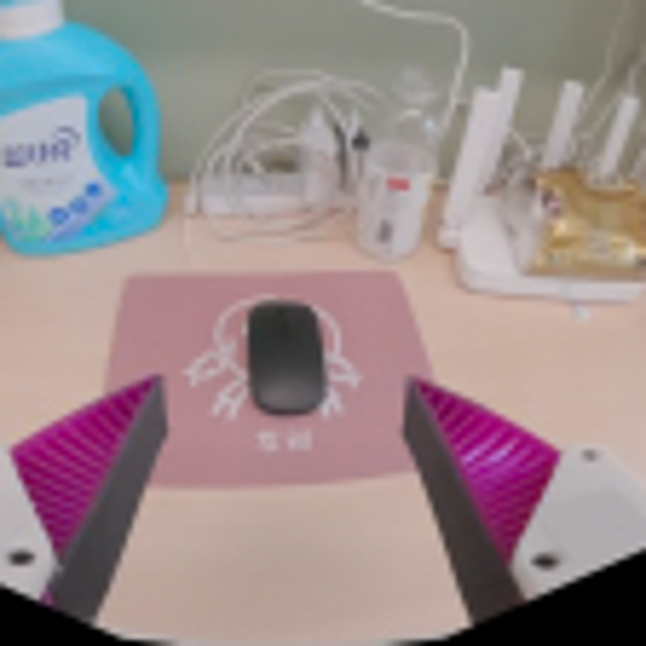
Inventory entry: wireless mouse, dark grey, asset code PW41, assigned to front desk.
Can you tell how far the white label located at x=49, y=129 is from the camera in inches? -> That's 14.0 inches.
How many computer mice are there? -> One
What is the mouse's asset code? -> The mouse's asset code is PW41.
Of the two, the spot at pixel x=452, y=337 and the spot at pixel x=54, y=25, which one is farther back? -> The farther one is the spot at pixel x=452, y=337.
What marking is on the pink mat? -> A white line drawing with characters
Let me know the depth of the spot located at x=591, y=423. [inches] -> The spot located at x=591, y=423 sits about 15.3 inches away.
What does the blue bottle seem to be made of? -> Plastic
